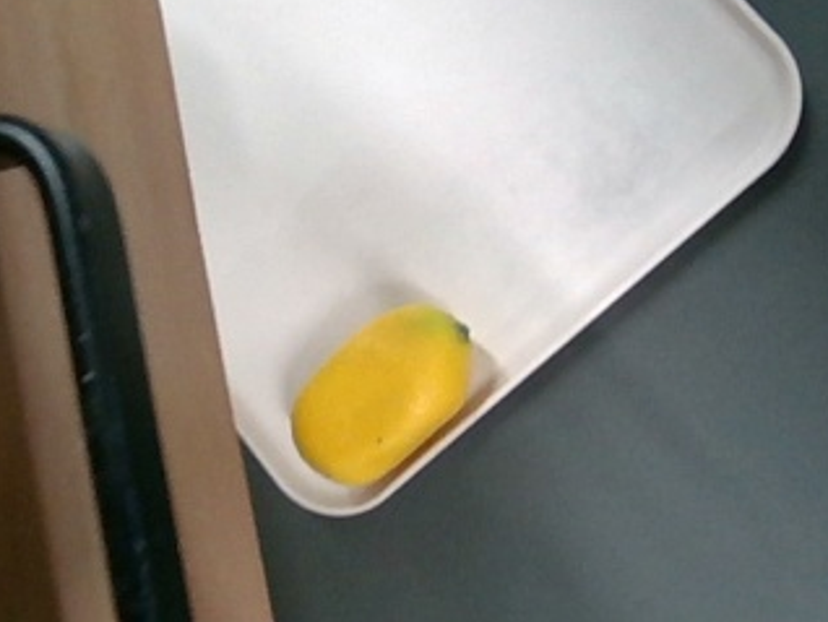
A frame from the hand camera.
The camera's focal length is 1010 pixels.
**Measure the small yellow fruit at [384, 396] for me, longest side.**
8.0 centimeters.

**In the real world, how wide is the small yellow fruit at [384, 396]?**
5.2 centimeters.

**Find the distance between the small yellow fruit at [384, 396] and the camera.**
37.9 centimeters.

